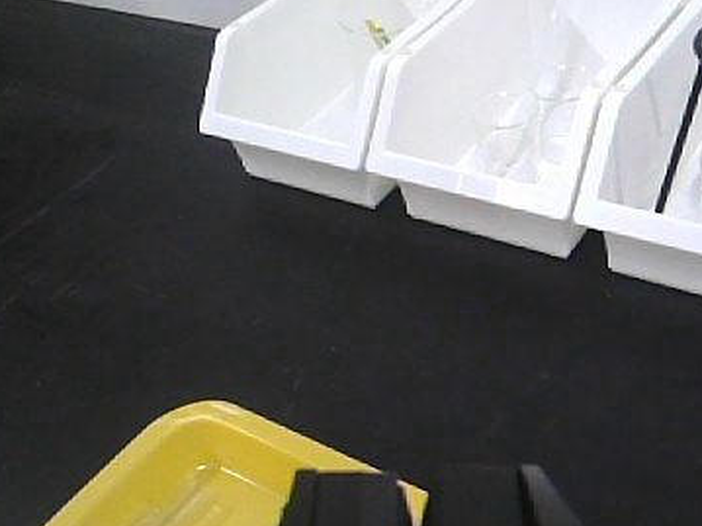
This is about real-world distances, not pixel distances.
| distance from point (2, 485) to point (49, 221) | 278mm |
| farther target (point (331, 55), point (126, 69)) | Point (126, 69) |
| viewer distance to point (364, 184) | 719mm |
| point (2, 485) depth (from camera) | 588mm |
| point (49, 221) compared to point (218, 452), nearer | Point (218, 452) |
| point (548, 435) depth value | 535mm |
